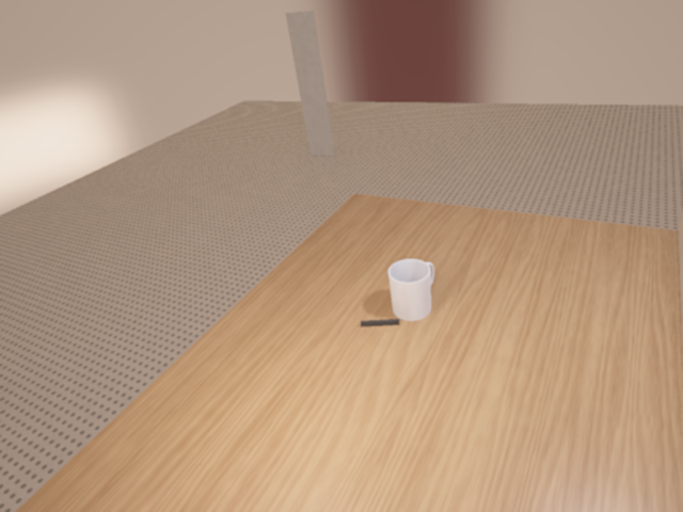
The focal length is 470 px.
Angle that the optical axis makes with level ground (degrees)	32
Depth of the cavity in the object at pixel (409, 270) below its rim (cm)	10.9
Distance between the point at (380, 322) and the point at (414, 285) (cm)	12.6
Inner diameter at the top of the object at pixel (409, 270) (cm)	9.1
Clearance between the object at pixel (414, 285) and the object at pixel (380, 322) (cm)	1.3
